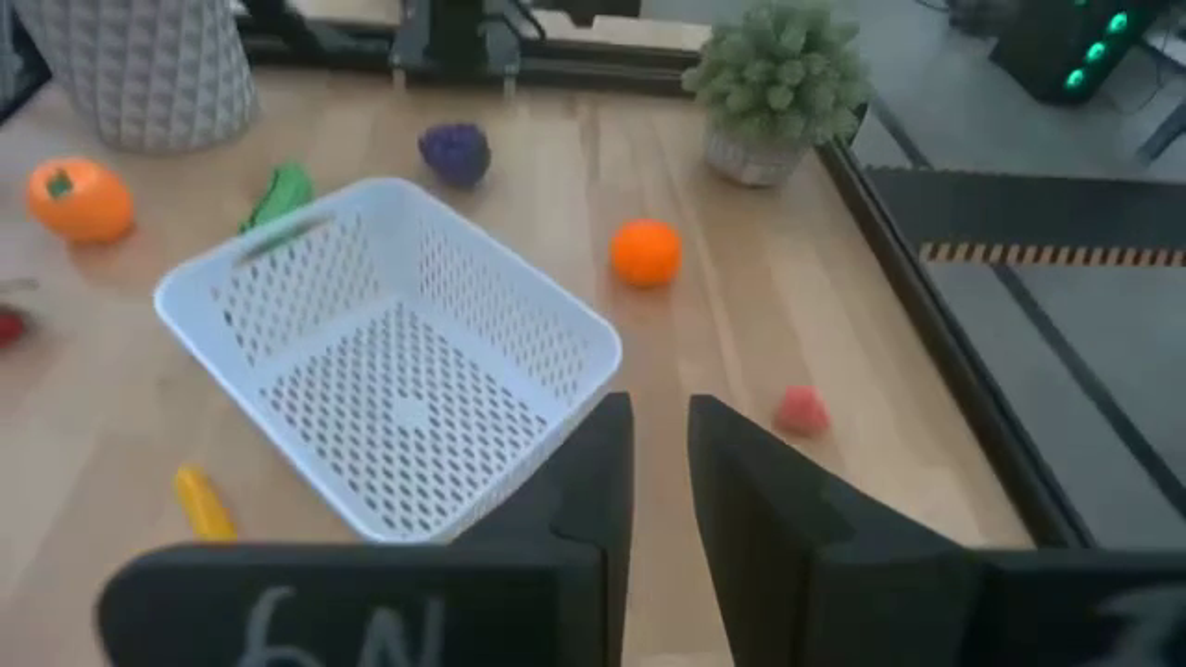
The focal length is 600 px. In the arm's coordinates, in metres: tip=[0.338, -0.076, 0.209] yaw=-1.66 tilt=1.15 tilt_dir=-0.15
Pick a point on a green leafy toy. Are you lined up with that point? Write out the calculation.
Green leafy toy: at (775, 82)
Going straight down, the gripper lands: below the image
Gap right in the image ≈ 0.147 m
Gap up in the image ≈ 0.405 m
Image right, in the arm's axes = (cos(yaw), sin(yaw)) = (cos(-1.66), sin(-1.66)) = (-0.089, -0.996)
Image up, in the arm's axes = (-sin(yaw), cos(yaw)) = (0.996, -0.089)
Move = gap right · image right + gap up · image up = 0.147 · (-0.089, -0.996) + 0.405 · (0.996, -0.089) = (0.390, -0.182) m
Goal = tip + move = (0.338, -0.076) + (0.390, -0.182) = (0.728, -0.258) m
Length of the move = √(0.390² + (-0.182)²) = 0.430 m
Lined up (within 0.02 m)? 0.430 ≥ 0.02, so no
